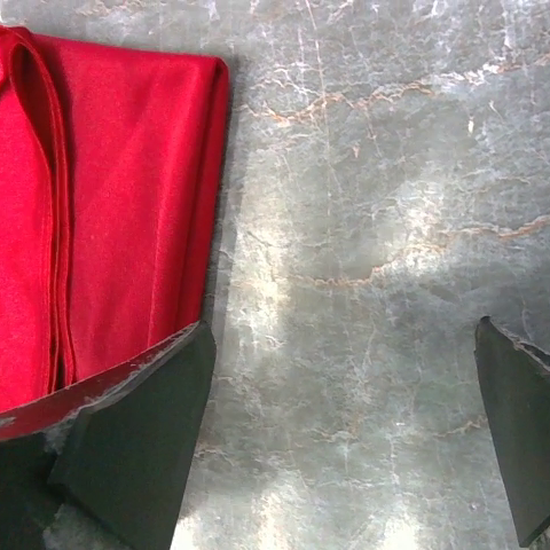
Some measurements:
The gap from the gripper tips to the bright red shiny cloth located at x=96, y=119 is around 16.6 centimeters.
